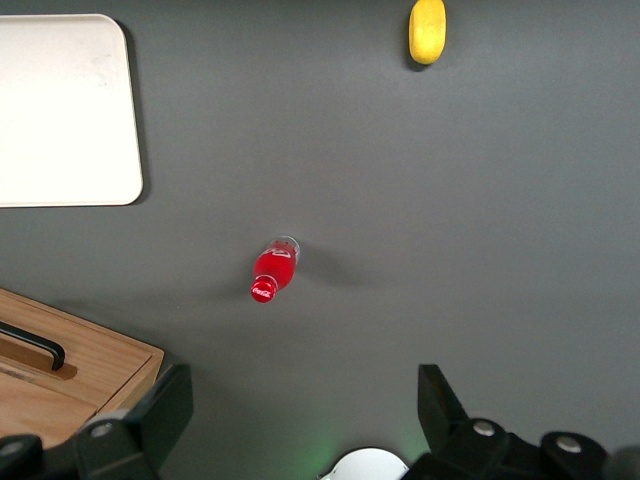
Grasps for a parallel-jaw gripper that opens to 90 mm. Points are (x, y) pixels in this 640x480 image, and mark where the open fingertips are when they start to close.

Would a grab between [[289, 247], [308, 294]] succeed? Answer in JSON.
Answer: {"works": false, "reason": "misses"}

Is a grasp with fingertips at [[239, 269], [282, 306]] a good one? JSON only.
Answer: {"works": true}

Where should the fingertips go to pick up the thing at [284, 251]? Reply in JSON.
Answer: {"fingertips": [[250, 269], [290, 286]]}

